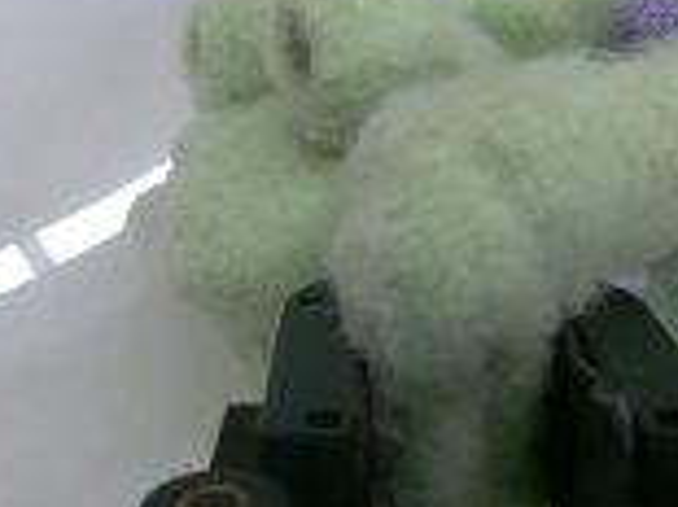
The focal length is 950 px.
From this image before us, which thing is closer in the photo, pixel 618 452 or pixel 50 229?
pixel 618 452

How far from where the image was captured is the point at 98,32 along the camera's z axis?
17.9cm

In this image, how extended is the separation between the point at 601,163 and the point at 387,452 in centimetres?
3.3

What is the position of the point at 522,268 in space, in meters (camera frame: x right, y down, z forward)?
(0.016, 0.001, 0.083)

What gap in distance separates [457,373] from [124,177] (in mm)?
104

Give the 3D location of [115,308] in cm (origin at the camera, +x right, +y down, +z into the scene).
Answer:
(-3.9, 1.0, 16.8)

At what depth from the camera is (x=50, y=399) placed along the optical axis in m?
0.161

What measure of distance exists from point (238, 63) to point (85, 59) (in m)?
0.082

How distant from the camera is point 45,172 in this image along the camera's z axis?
17.0 centimetres

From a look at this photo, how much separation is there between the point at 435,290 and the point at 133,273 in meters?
0.099

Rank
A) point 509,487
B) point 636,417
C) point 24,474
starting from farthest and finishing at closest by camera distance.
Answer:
point 24,474 → point 509,487 → point 636,417

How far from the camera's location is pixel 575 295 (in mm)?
88

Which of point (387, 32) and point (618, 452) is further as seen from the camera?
point (387, 32)

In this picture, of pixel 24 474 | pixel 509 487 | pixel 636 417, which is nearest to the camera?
pixel 636 417

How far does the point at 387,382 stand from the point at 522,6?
0.055 m

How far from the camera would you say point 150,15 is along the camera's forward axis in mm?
183

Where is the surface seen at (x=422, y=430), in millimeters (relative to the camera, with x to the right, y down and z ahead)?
(8, 17, 88)

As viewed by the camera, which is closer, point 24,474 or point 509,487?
point 509,487

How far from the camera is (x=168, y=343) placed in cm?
16.9

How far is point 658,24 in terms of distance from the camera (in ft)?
0.353

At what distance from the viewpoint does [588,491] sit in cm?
8.0

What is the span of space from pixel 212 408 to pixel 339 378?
0.297 ft

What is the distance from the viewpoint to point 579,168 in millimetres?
85
